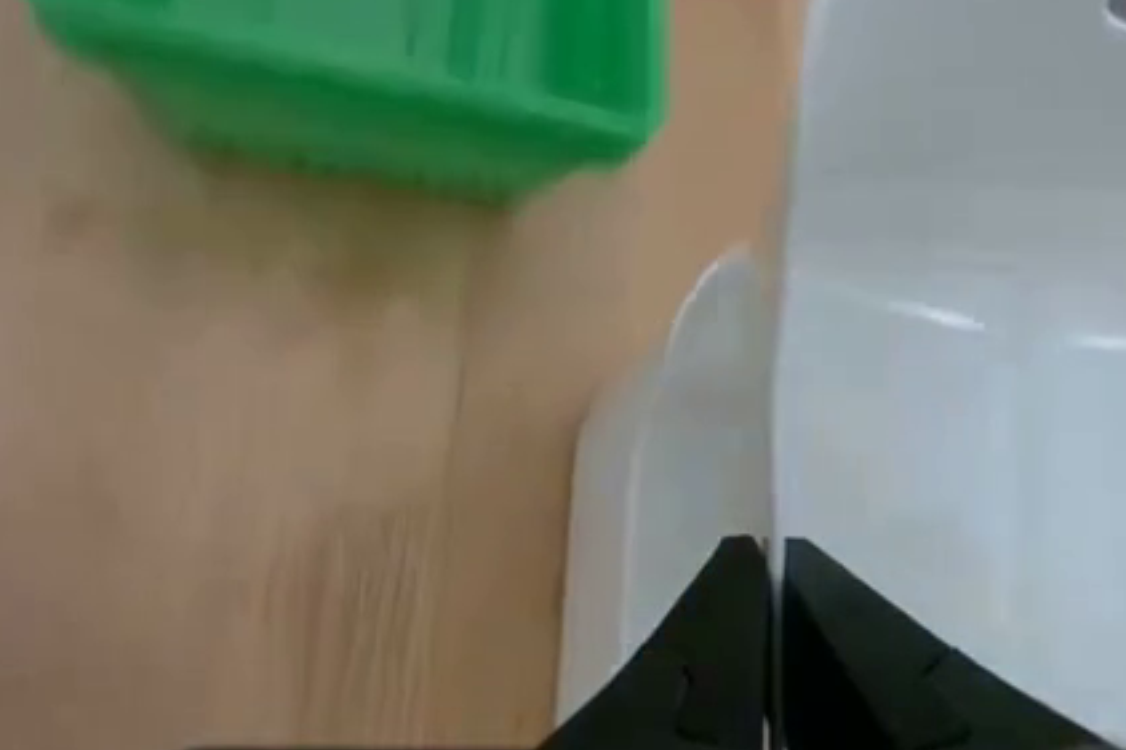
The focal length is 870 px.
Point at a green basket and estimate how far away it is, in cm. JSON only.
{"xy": [441, 36], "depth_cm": 22.3}
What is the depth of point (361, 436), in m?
0.199
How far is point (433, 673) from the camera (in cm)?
19.6
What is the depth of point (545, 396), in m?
0.219
